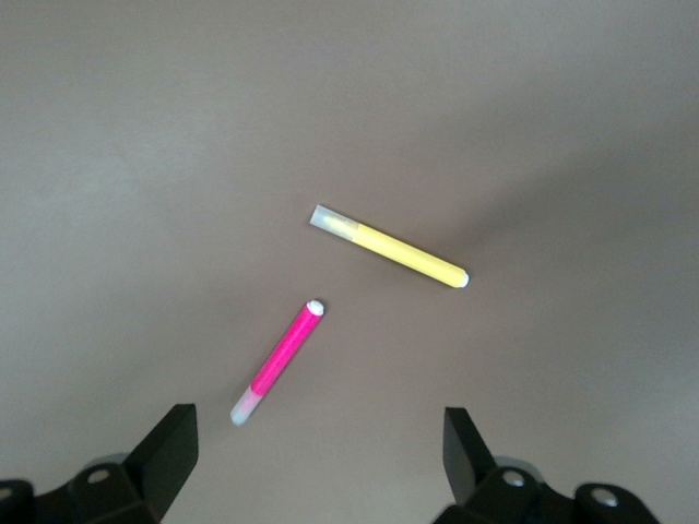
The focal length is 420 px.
In reach or out of reach: with a 30 cm straight-line reach from the fingertips, is the magenta pen at (307, 321) within reach? (yes/no)
Answer: yes
If the yellow pen at (323, 218) had to go to where the magenta pen at (307, 321) is, what would the move be in the camera's left/right, up/down and forward/back directions? I need it in cm. Round it.
Answer: left 2, down 8 and forward 3
